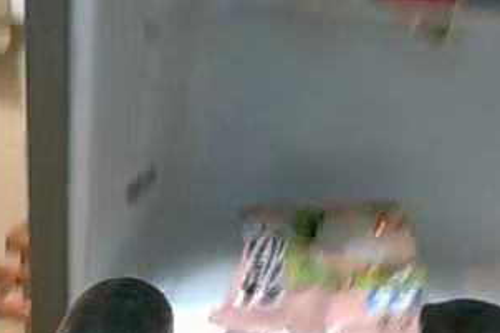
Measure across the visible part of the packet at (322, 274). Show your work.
Actual span ≈ 11.7 cm
Edge pixels: (237, 266), (425, 285)
Apparent span = √((425 − 237)² + (285 − 266)²) = 189 px
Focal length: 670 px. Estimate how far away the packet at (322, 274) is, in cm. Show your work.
Depth = focal length × actual span ÷ apparent span = 670 × 11.7 ÷ 189 = 41.5 cm
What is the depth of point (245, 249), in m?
0.444
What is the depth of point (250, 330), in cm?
38.1
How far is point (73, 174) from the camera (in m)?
0.351
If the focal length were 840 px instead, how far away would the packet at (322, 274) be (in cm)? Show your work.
Depth = focal length × actual span ÷ apparent span = 840 × 11.7 ÷ 189 = 52.0 cm
